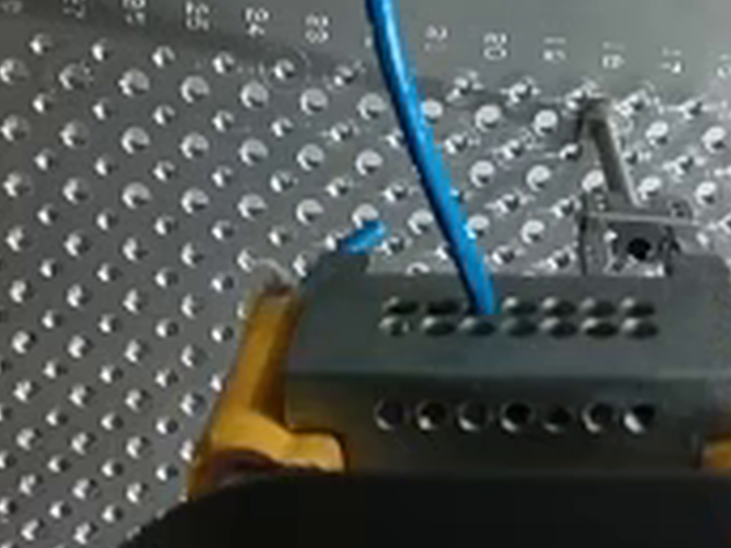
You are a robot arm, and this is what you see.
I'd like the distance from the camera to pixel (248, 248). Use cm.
Approximately 47.2 centimetres
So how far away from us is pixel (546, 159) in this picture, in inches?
Approximately 17.6 inches
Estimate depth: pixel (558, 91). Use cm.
Approximately 43.9 centimetres
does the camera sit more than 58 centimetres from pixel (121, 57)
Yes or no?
No
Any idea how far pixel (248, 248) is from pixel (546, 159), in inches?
Approximately 4.4 inches
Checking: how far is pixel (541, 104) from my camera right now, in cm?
Approximately 44.1 centimetres
